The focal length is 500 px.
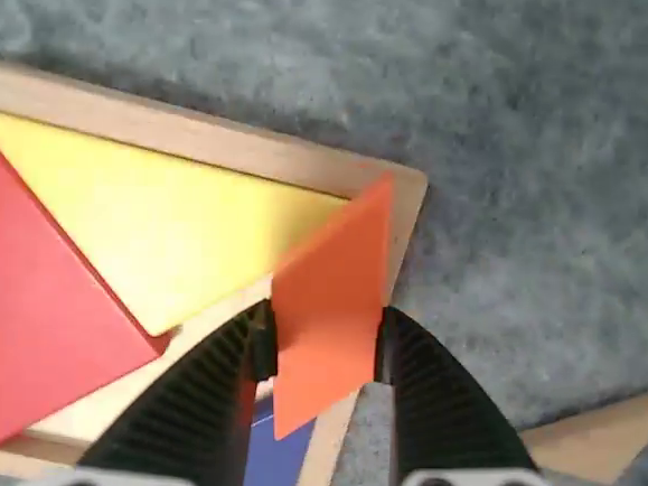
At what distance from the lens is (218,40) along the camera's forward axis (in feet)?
0.389

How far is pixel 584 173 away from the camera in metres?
0.124

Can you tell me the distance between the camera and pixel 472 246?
5.24 inches

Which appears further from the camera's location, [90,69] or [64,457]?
[64,457]

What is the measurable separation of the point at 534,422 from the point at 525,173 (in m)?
0.079

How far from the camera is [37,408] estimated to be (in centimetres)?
15.1

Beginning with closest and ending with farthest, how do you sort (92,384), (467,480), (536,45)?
(467,480)
(536,45)
(92,384)

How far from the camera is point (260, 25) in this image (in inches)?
4.60

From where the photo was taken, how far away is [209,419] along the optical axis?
9.0 cm

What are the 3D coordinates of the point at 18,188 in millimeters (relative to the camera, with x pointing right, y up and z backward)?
(-75, 13, -127)

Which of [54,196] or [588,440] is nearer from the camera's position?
[54,196]

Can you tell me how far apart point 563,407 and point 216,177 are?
4.75 inches

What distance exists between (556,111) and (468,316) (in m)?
0.058

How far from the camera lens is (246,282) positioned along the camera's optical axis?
13.3 cm

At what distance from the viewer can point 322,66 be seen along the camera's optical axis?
0.391ft

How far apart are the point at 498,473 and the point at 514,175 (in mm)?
75

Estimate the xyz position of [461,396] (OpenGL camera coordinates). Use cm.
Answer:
(2.6, -2.9, -9.5)

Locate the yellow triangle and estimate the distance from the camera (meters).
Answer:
(171, 229), 0.128 meters
